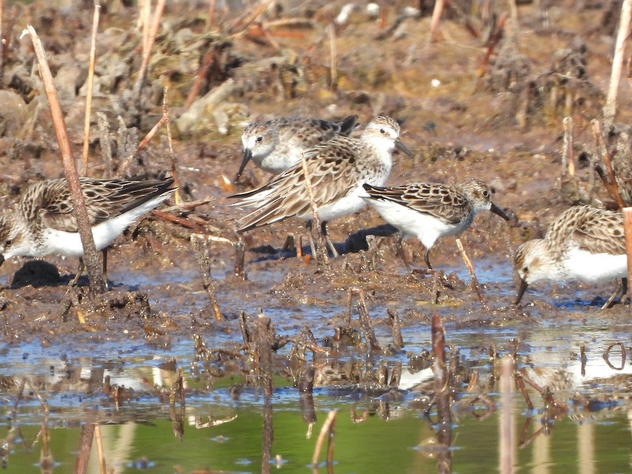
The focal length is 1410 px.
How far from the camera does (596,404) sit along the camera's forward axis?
7.20m

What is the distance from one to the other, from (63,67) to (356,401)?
7121 mm

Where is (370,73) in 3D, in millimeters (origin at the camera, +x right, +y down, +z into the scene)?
(565, -1705, 14715)

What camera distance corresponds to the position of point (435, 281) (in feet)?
31.4

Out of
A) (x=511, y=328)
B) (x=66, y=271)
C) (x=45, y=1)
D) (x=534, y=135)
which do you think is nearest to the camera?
(x=511, y=328)

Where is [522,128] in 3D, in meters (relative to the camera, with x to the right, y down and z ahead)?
(1.93, -1.02, 13.22)

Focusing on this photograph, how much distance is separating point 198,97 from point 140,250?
3.20 m

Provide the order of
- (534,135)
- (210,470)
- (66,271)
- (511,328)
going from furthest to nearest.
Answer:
(534,135) > (66,271) > (511,328) > (210,470)

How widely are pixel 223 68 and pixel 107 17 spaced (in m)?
3.12

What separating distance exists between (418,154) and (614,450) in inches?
247

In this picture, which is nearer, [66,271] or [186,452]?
[186,452]

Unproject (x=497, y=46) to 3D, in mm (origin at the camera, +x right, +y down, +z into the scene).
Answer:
(1975, -2078, 15391)

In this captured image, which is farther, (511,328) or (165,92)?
(165,92)

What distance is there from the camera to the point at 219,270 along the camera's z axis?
421 inches

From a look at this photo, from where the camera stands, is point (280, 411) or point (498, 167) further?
point (498, 167)

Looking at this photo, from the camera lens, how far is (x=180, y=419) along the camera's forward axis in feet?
22.9

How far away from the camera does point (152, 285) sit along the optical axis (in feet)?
33.8

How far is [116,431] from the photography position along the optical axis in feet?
22.3

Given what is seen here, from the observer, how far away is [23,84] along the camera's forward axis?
1300 cm

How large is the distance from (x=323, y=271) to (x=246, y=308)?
74cm

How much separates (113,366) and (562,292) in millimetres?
3695

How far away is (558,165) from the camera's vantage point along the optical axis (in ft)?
40.2

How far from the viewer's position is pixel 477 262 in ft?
35.7
